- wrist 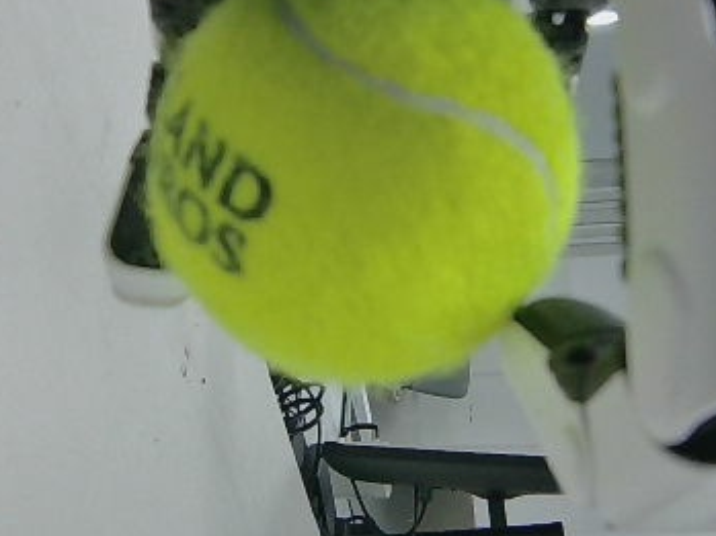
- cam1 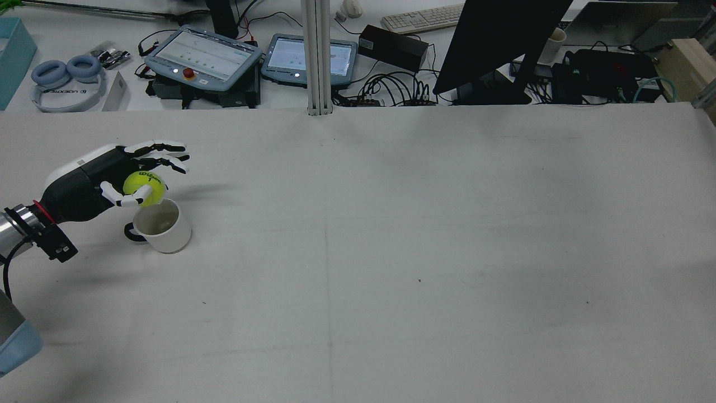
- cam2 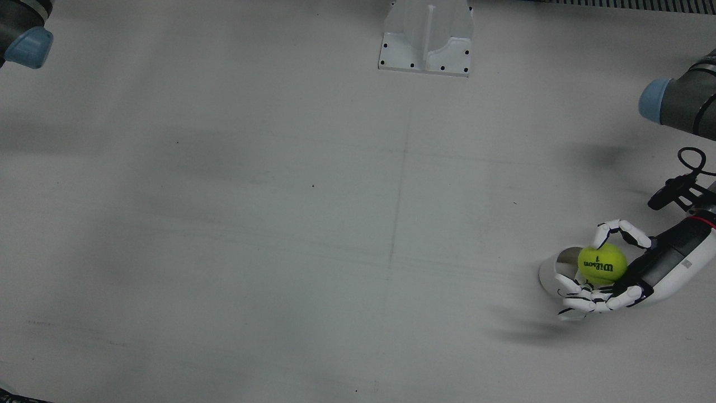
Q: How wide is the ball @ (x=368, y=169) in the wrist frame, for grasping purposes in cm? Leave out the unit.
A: 5.1
